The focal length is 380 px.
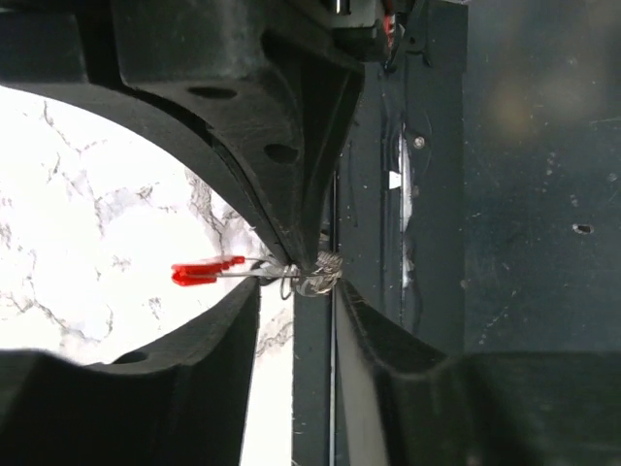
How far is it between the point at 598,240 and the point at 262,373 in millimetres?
361

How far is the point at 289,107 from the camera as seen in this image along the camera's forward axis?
0.070 m

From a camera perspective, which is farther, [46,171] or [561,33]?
[561,33]

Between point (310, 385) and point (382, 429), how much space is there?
29.2 cm

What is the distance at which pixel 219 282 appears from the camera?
0.317 meters

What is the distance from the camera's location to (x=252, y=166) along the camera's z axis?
9.8 cm

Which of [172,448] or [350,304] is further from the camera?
[350,304]

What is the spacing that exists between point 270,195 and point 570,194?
38.7cm

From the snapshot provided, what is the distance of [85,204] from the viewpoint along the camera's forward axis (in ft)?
0.980

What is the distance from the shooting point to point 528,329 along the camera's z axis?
37.1 centimetres

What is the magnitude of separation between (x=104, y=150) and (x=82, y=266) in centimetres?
9.3

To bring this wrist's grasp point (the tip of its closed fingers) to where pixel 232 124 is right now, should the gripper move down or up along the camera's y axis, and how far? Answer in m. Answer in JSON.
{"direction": "up", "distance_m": 0.042}

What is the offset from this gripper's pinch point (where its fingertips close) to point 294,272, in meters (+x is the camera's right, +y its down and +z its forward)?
(-0.002, -0.004, 0.015)

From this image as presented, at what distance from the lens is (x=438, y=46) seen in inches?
14.00

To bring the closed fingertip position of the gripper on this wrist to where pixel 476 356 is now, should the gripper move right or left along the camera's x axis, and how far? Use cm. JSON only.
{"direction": "right", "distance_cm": 2.1}

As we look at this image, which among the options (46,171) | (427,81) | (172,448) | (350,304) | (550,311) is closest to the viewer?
(172,448)

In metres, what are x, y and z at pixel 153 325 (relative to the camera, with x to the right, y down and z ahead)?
(-0.129, 0.071, 0.307)

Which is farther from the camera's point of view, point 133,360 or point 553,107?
point 553,107

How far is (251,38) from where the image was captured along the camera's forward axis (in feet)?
0.165

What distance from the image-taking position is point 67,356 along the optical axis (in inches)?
11.58

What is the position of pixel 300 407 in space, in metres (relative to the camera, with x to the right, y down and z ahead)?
(-0.011, 0.148, 0.330)

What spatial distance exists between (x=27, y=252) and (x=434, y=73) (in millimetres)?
379

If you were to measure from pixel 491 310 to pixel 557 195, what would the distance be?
0.136m

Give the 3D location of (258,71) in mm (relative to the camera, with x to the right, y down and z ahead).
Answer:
(-8, -23, 53)

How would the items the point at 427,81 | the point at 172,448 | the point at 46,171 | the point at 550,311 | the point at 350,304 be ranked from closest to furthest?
the point at 172,448, the point at 350,304, the point at 46,171, the point at 427,81, the point at 550,311

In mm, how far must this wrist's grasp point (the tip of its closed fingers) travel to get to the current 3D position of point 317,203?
33

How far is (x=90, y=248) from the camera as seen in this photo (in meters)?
0.299
